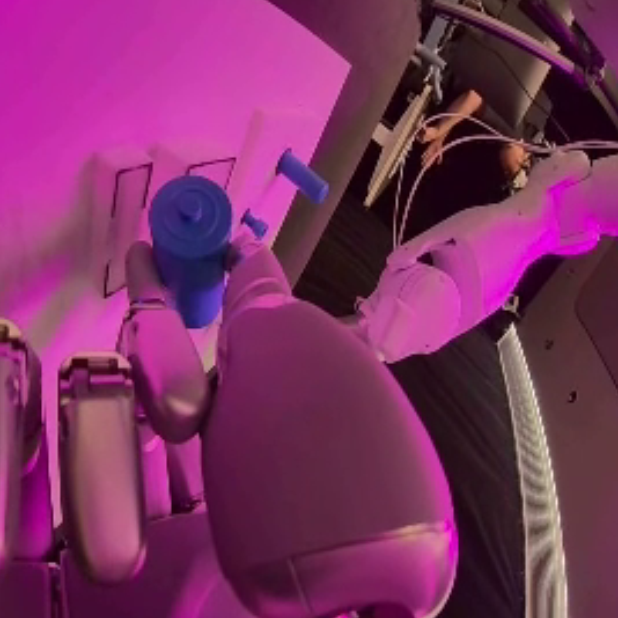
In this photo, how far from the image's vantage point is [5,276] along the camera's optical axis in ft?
0.250

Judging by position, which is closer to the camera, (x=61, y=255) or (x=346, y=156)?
(x=61, y=255)

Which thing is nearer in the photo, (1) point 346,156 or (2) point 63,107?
(2) point 63,107

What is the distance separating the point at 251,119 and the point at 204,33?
0.240ft

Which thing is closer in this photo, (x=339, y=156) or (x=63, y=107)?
(x=63, y=107)

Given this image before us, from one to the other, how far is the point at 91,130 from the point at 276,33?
125 millimetres

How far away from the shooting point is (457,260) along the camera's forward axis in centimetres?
37.4

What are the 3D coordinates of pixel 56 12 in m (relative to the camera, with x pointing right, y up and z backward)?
(-0.064, 0.071, -0.053)

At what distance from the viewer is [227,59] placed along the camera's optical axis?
13.6cm

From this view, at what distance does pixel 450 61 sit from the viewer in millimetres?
1294

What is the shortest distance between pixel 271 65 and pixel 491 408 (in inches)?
104.43

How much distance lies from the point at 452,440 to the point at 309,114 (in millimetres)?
1780

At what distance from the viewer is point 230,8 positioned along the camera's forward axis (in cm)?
11.7

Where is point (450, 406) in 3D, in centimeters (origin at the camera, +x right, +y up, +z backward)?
(89.1, -45.7, -184.8)

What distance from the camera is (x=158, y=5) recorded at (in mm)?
84

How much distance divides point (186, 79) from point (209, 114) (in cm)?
2.8

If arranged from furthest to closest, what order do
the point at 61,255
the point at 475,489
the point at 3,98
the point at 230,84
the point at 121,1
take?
the point at 475,489 → the point at 230,84 → the point at 61,255 → the point at 121,1 → the point at 3,98

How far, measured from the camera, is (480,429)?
6.411 ft

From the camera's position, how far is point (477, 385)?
2.280 metres

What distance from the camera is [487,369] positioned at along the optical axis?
259.4 centimetres

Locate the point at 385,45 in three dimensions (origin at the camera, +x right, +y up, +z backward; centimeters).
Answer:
(12.4, 29.1, -38.7)

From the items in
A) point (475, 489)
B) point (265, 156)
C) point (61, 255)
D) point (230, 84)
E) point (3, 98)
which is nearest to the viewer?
point (3, 98)

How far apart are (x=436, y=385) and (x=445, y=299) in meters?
1.656
